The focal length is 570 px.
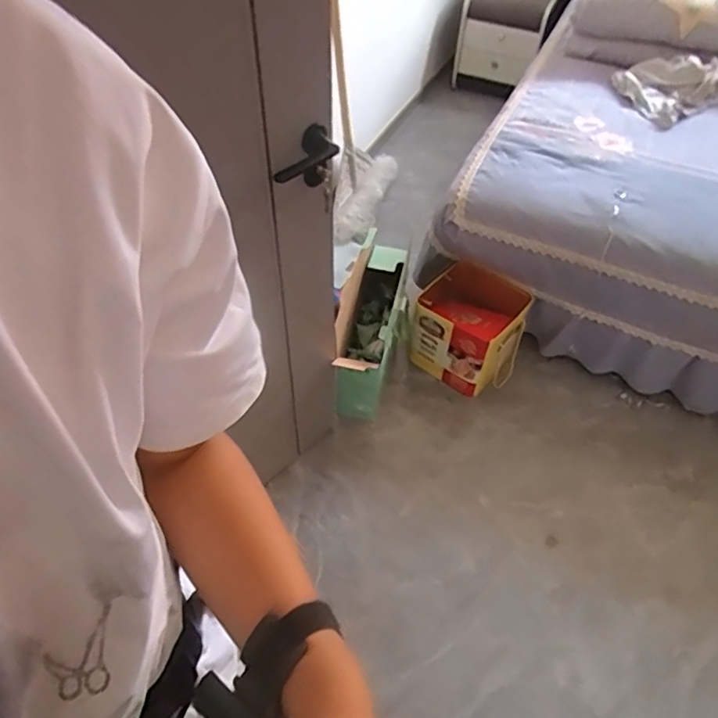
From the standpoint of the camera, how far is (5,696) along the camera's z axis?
24.9 centimetres

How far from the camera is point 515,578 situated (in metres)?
1.29

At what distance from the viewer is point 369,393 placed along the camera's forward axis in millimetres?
1499

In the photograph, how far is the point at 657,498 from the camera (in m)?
1.42

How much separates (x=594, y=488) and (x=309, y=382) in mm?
765

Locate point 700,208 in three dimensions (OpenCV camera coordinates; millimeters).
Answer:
(821, -362, 1372)

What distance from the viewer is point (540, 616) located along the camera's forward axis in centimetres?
124.1

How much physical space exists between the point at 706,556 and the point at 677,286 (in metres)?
0.63

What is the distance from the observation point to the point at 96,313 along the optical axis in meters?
0.24

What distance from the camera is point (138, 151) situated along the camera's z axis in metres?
0.24

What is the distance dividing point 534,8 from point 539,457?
5.328ft

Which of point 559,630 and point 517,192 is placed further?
point 517,192

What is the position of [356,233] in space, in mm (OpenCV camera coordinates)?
(-9, -414, 1882)

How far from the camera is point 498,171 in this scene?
1486mm

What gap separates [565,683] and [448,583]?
301 mm

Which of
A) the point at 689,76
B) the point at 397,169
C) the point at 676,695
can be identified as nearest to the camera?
the point at 676,695

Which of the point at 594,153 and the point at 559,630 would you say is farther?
the point at 594,153

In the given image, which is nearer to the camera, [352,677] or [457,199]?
[352,677]

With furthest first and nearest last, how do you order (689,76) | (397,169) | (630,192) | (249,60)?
(397,169)
(689,76)
(630,192)
(249,60)

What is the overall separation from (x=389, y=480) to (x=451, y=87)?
1592mm

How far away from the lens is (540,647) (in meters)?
1.20

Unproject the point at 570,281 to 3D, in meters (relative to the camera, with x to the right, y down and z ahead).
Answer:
(0.532, -0.196, 1.434)

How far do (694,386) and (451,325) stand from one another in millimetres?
645
